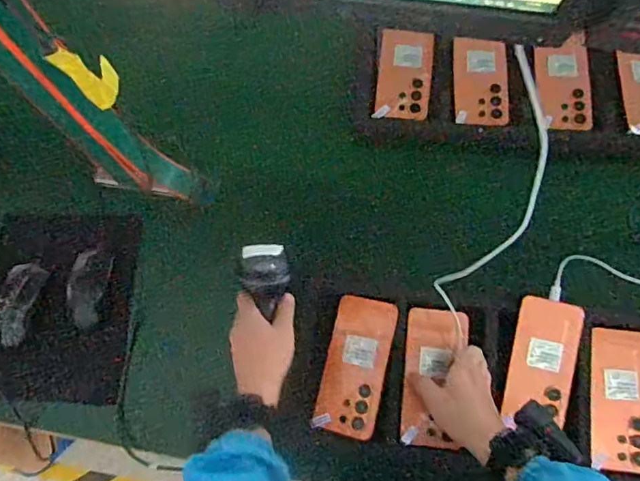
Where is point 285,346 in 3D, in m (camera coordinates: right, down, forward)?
(-0.039, 0.117, 0.592)

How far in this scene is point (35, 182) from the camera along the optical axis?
2.417 ft

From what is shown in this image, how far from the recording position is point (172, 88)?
686mm

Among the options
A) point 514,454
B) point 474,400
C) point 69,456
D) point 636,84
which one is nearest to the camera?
point 514,454

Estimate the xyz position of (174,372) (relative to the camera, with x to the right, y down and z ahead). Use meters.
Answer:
(-0.194, 0.175, 0.707)

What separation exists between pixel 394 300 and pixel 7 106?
1.985ft

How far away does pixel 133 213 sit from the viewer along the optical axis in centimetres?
72.5

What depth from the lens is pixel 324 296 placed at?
707 mm

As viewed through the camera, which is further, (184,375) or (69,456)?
(69,456)

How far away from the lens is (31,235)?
2.331 feet

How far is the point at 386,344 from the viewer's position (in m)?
0.674

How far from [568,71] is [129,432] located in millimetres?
775

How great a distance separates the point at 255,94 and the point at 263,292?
0.952 ft

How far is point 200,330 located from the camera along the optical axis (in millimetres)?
718

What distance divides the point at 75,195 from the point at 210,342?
27.6 centimetres

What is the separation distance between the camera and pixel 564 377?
67.3cm

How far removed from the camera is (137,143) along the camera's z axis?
2.242 feet

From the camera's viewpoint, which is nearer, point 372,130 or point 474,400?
point 474,400

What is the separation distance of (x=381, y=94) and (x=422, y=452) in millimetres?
486

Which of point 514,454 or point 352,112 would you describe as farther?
point 352,112

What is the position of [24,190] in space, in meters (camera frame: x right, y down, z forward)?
(-0.414, -0.071, 0.735)

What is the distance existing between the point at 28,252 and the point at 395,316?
0.493 meters

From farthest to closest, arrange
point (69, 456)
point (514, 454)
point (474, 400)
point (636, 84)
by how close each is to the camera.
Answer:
point (69, 456)
point (636, 84)
point (474, 400)
point (514, 454)
